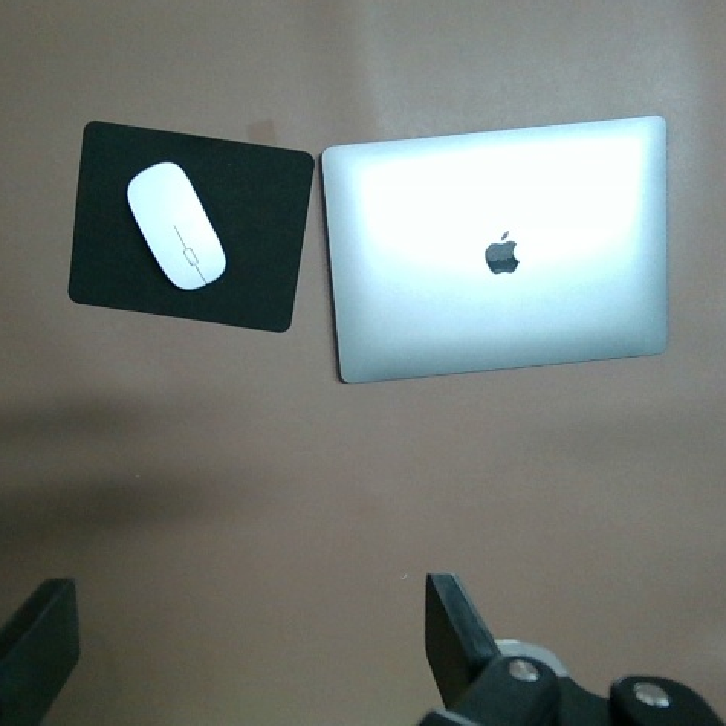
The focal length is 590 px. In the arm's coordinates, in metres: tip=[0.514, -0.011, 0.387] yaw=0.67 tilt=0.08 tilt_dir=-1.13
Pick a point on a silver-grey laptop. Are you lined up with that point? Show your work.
Silver-grey laptop: at (489, 251)
Going straight down, the gripper lands at: (288, 363)
Error right in the picture: about 0.181 m
Error up in the picture: about 0.100 m
Picture right, in the arm's axes = (cos(yaw), sin(yaw)) = (cos(0.67), sin(0.67)) = (0.784, 0.621)
Picture up, in the arm's axes = (-sin(yaw), cos(yaw)) = (-0.621, 0.784)
Move = error right * picture right + error up * picture up = 0.181 * (0.784, 0.621) + 0.100 * (-0.621, 0.784) = (0.080, 0.191) m
New position = tip + move = (0.514, -0.011) + (0.080, 0.191) = (0.594, 0.180) m
Distance to move = sqrt(0.080^2 + 0.191^2) = 0.207 m
Lined up (within 0.02 m)? 0.207 >= 0.02, so no
